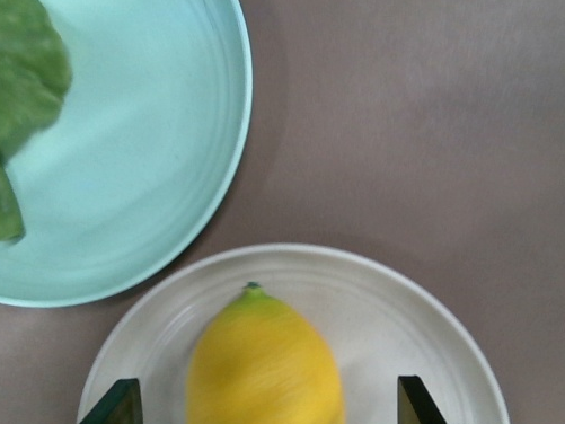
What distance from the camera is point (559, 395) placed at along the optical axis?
0.196 m

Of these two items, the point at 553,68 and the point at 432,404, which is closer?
the point at 432,404

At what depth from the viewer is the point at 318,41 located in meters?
0.203

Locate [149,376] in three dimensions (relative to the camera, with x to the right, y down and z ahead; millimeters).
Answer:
(-63, 78, 205)

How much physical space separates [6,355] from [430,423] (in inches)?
8.63

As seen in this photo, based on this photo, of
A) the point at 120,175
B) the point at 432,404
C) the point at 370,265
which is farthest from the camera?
the point at 120,175

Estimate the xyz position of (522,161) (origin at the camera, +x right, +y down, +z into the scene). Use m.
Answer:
(0.109, -0.023, 0.194)

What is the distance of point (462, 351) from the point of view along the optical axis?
0.600 ft

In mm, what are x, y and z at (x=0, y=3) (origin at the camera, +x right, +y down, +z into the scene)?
(-130, -96, 208)

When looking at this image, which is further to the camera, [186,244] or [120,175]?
[120,175]

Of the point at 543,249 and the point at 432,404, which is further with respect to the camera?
the point at 543,249

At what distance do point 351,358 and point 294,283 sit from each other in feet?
0.146

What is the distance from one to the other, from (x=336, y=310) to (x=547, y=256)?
100mm

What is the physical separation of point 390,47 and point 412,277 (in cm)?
10.7

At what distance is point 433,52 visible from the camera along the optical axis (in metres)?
0.197

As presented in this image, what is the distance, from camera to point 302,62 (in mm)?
205

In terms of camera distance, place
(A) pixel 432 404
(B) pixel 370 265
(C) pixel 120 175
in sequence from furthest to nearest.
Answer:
(C) pixel 120 175, (B) pixel 370 265, (A) pixel 432 404

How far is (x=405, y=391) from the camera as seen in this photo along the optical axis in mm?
133

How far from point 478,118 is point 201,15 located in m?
0.133

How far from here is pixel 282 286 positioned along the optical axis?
0.199 meters

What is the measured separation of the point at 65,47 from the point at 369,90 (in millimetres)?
146

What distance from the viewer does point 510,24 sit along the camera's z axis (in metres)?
0.193

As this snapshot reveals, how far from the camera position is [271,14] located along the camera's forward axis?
0.205 meters
